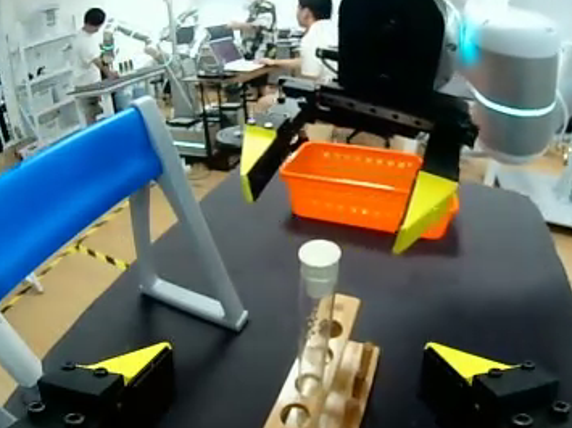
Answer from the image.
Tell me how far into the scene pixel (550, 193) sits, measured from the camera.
~76.4 in.
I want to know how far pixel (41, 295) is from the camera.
~58.2 in.
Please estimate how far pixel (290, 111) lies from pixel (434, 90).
~3.8 in.
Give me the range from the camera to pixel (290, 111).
~8.4 in.
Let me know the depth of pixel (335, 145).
~25.6 in.
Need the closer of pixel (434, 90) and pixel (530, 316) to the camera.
Pixel (434, 90).
